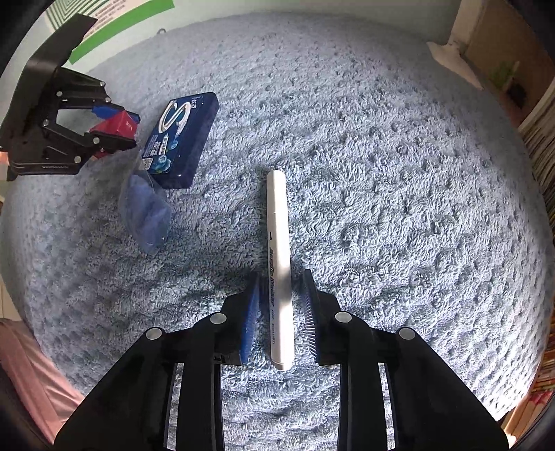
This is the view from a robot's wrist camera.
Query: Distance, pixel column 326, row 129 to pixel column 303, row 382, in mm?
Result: Roughly 181 millimeters in a straight line.
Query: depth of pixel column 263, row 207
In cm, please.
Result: Looks like 13.8 centimeters.
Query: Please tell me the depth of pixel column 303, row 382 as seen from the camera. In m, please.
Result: Around 0.102 meters.
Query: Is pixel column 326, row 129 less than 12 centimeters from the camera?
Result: no
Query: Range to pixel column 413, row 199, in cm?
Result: Depth: 13.5 centimeters.
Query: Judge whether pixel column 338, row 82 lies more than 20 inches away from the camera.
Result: no
